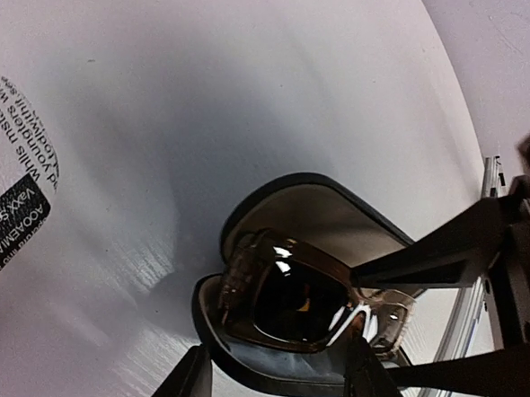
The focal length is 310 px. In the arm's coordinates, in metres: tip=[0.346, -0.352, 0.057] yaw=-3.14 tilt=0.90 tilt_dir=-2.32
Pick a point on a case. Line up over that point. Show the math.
Case: at (305, 206)
Spot straight below the gripper: (265, 361)
Error right in the image ≈ 0.028 m
Error up in the image ≈ 0.056 m
Image right, in the arm's axes = (cos(yaw), sin(yaw)) = (cos(-3.14), sin(-3.14)) = (-1.000, -0.002)
Image up, in the arm's axes = (-sin(yaw), cos(yaw)) = (0.002, -1.000)
Move = error right × image right + error up × image up = 0.028 × (-1.000, -0.002) + 0.056 × (0.002, -1.000) = (-0.028, -0.056) m
Goal = tip + move = (0.346, -0.352) + (-0.028, -0.056) = (0.318, -0.408) m
Distance to move = √((-0.028)² + (-0.056)²) = 0.063 m
Lined up already (within 0.02 m)? 0.063 ≥ 0.02, so no
